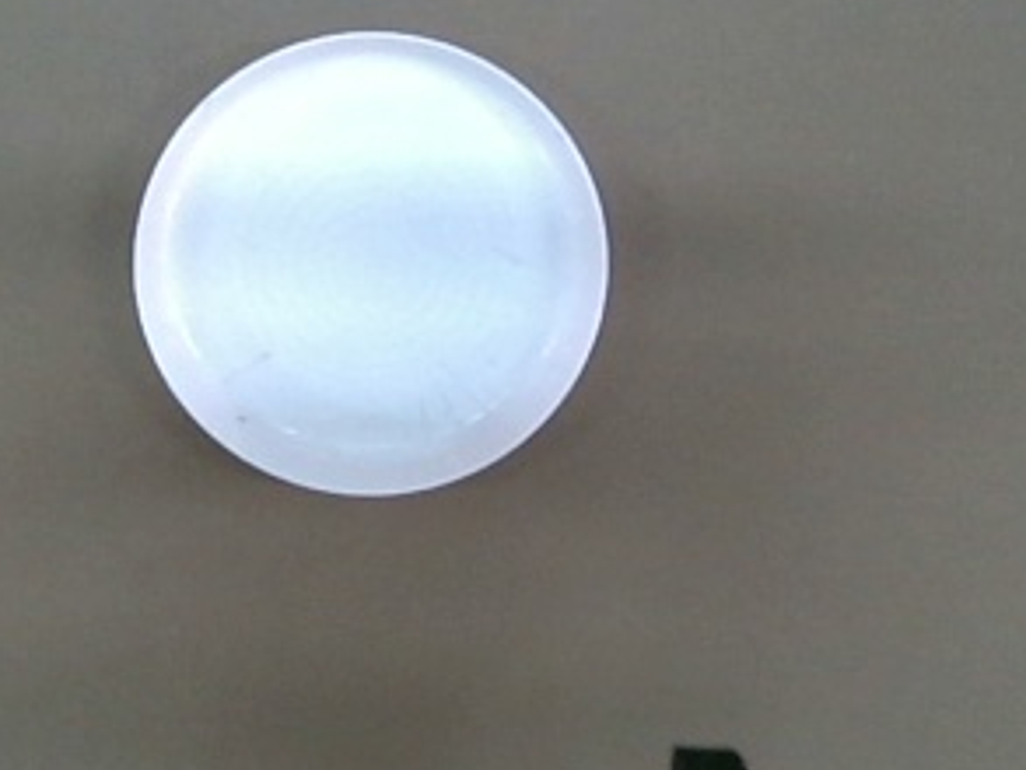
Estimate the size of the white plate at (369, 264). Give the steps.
Actual size ≈ 18.3 cm
Edge pixels: (140, 218), (600, 310)
Size in pixels = √((600 - 140)² + (310 - 218)²) = 469 px
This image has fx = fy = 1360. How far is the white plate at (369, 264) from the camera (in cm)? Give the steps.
Depth = focal length × actual size / size in pixels = 1360 × 18.3 / 469 = 53.1 cm
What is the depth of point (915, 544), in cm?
57.0
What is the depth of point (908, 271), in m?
0.546
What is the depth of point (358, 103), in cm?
52.0
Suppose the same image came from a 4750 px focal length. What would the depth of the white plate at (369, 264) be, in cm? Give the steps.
Depth = focal length × actual size / size in pixels = 4750 × 18.3 / 469 = 185.3 cm
